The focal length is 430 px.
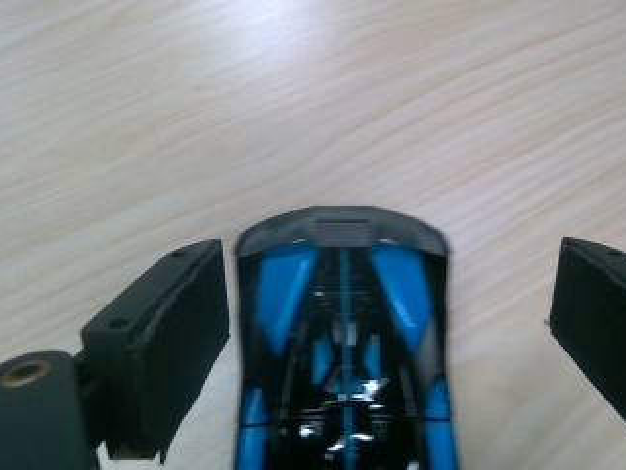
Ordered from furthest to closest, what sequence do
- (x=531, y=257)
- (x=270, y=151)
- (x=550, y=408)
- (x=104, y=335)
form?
1. (x=270, y=151)
2. (x=531, y=257)
3. (x=550, y=408)
4. (x=104, y=335)

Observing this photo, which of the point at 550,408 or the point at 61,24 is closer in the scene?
the point at 550,408

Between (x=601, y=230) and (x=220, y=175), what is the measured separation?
0.17 meters

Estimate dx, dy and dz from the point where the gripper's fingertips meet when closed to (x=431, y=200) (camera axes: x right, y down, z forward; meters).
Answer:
(0.032, -0.022, 0.067)

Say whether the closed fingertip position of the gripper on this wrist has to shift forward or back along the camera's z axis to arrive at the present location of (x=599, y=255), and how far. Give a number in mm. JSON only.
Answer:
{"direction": "back", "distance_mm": 33}

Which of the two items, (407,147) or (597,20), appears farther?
(597,20)

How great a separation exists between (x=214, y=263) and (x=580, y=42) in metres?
0.24

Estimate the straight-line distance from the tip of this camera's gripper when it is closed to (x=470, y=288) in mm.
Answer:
67

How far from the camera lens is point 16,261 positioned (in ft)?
0.55

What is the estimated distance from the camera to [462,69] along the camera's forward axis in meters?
0.21

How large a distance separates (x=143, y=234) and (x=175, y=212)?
0.01 meters

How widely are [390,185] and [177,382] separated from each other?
12.9 centimetres

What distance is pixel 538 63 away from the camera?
8.45 inches

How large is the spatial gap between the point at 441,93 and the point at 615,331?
0.523 feet

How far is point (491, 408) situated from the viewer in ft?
0.47

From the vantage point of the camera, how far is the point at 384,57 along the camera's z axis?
0.22 metres

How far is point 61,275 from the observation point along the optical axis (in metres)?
0.17

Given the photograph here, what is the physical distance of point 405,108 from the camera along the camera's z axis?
0.660 ft

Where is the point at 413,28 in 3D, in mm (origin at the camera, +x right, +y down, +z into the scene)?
(55, -112, 225)

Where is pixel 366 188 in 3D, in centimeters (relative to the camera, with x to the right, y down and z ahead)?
(2.3, -2.0, 18.2)

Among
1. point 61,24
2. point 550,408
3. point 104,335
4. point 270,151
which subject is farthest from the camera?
point 61,24

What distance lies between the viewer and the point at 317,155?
189mm

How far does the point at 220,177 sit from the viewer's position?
185 millimetres

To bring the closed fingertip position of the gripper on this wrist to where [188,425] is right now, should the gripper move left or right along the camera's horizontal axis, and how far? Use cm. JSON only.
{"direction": "left", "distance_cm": 6.0}

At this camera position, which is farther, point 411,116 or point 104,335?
point 411,116

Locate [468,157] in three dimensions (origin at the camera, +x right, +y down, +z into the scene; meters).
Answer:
(0.071, -0.035, 0.189)
